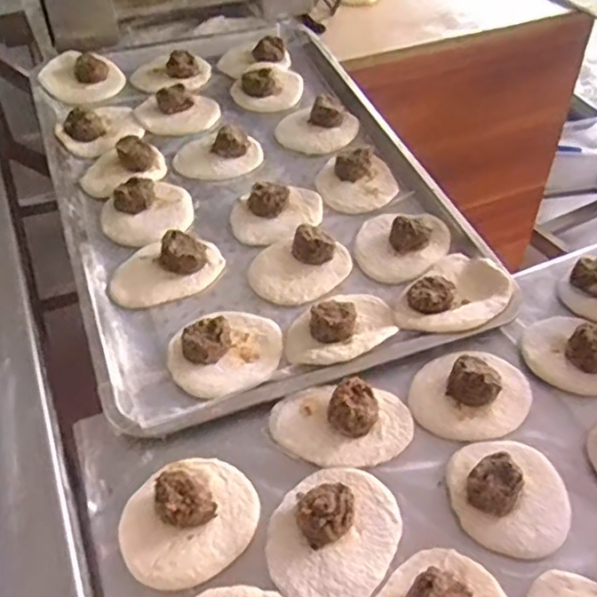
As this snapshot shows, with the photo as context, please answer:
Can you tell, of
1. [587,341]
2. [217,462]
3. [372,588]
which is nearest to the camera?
[372,588]

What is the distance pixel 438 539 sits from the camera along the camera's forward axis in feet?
1.478

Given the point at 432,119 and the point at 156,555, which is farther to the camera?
the point at 432,119

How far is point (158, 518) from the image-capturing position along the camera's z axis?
451 millimetres

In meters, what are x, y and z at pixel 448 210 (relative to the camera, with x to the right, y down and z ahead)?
(0.159, -0.093, 0.677)

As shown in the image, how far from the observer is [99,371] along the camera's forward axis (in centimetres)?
53.6

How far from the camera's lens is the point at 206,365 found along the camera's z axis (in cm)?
54.8

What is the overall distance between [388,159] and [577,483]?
42.6 centimetres

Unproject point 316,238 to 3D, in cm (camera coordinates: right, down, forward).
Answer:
(1.8, -5.9, 62.8)

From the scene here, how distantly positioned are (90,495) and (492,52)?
894mm

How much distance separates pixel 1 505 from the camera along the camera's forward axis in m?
0.423

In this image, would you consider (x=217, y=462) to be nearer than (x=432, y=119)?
Yes

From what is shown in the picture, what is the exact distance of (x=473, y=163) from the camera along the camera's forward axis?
1.197 m

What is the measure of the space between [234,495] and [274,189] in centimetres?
32.9

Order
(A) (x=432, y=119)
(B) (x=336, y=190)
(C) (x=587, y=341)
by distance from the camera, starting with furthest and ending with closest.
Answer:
(A) (x=432, y=119)
(B) (x=336, y=190)
(C) (x=587, y=341)

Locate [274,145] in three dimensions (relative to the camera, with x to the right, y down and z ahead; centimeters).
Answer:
(-2.8, -18.4, 76.6)

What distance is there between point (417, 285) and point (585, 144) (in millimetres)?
1378

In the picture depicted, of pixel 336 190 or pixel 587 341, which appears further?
pixel 336 190

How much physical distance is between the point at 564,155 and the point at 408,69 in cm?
86.5

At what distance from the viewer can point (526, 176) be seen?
124.7cm

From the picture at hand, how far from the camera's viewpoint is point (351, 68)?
93.2 centimetres

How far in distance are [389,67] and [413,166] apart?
0.359m

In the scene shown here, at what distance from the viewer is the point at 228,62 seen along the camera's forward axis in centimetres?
86.8
